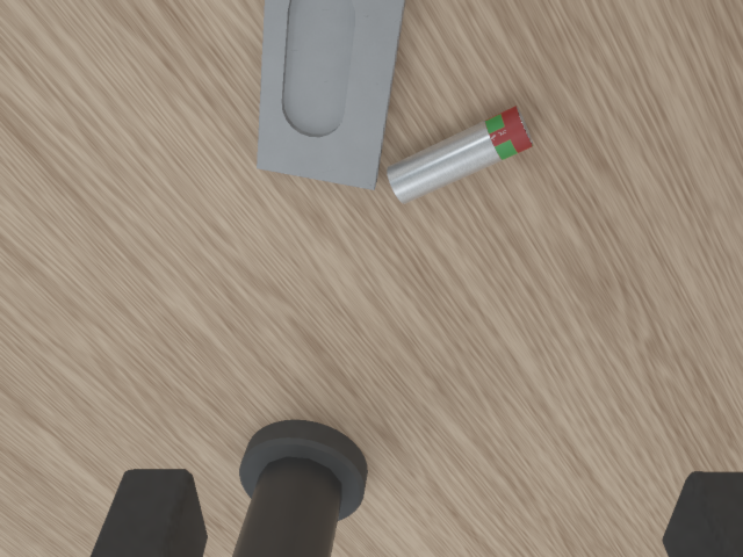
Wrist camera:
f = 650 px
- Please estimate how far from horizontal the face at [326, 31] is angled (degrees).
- 0°
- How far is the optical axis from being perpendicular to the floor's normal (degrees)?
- 57°
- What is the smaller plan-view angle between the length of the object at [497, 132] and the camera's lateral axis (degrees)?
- 29°
